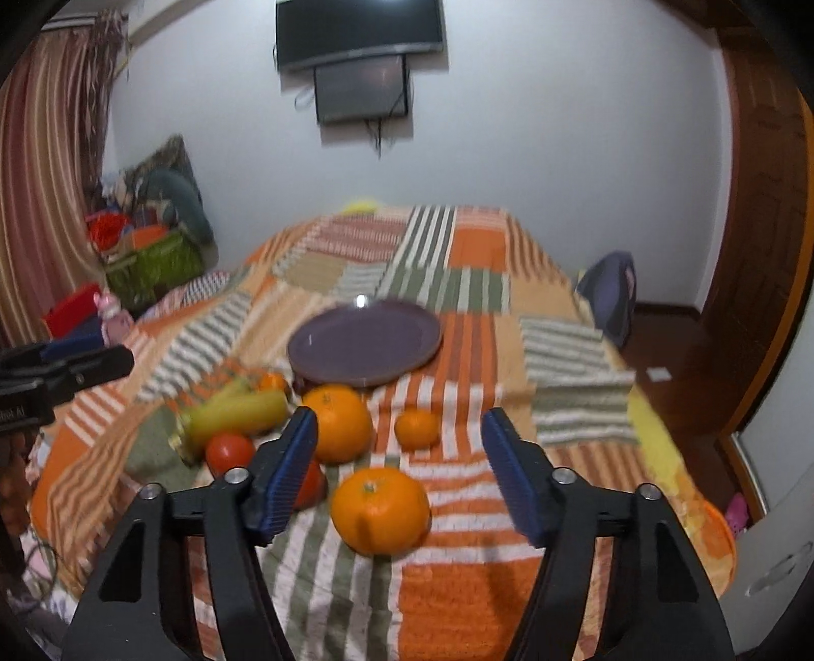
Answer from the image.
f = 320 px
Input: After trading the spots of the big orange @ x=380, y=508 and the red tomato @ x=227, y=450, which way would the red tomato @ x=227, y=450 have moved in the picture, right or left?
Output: Right.
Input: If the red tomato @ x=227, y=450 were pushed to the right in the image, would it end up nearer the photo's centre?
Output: Yes.
